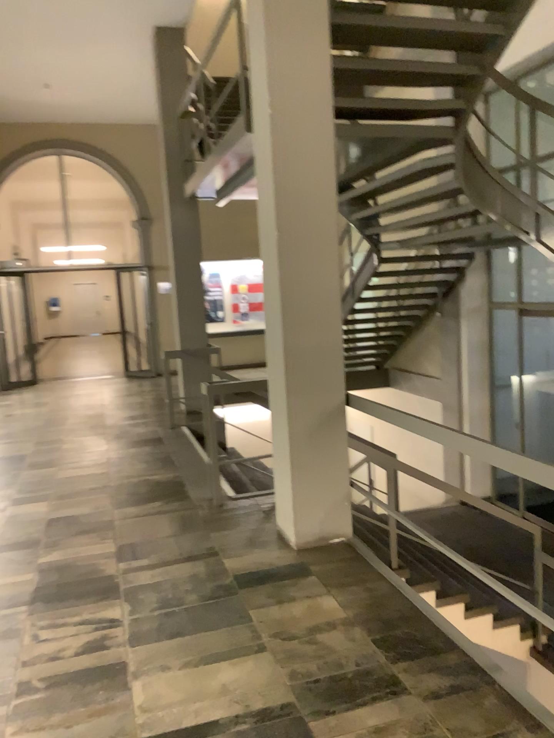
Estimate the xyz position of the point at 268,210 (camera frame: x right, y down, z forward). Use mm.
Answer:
(-42, -842, 3449)

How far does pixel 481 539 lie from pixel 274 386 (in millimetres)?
1454

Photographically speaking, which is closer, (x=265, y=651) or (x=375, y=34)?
(x=265, y=651)

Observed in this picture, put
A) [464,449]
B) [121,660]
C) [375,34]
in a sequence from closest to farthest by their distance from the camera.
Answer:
[464,449], [121,660], [375,34]

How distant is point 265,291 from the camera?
3.50 metres

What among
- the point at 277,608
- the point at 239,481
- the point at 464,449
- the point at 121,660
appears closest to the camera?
the point at 464,449

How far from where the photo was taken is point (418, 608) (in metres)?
2.85

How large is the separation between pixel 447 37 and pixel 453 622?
3704 mm

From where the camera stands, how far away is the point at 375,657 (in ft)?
8.31

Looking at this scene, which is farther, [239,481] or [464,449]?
[239,481]

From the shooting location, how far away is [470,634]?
100 inches

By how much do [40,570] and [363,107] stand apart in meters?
3.76

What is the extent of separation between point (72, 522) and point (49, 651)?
1622 mm

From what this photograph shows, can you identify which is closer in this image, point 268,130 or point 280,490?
point 268,130

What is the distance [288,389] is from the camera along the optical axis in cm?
364

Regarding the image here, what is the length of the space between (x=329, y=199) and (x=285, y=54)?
80 cm

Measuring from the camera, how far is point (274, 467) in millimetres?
3734

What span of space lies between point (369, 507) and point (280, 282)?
1.42 m

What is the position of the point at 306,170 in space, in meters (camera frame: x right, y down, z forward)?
(0.17, -1.07, 3.47)

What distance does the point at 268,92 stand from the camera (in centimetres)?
337

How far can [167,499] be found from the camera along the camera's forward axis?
4668 millimetres

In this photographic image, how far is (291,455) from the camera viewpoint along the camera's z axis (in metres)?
3.63

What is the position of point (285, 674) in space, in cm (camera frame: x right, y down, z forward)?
(4, 125, 246)
